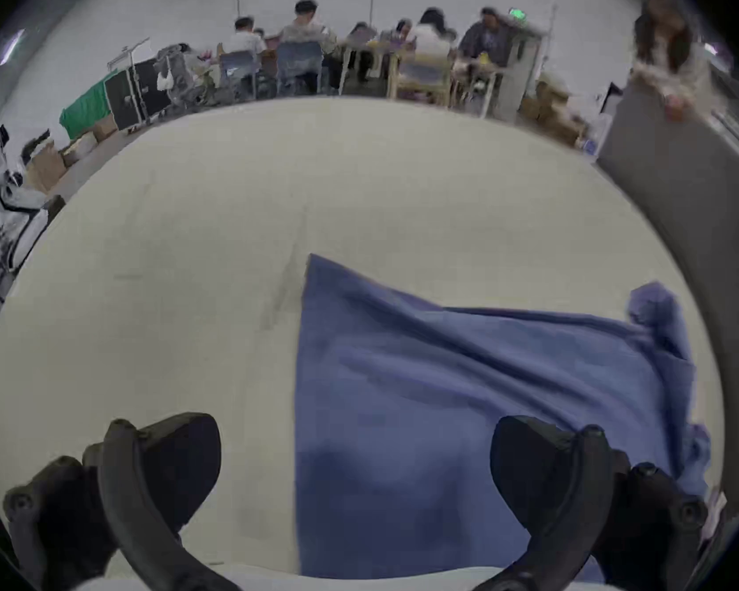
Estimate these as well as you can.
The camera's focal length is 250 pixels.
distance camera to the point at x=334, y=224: 26 cm
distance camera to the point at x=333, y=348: 17 cm
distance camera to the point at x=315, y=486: 12 cm
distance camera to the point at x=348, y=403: 15 cm
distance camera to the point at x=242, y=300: 20 cm
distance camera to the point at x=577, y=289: 23 cm
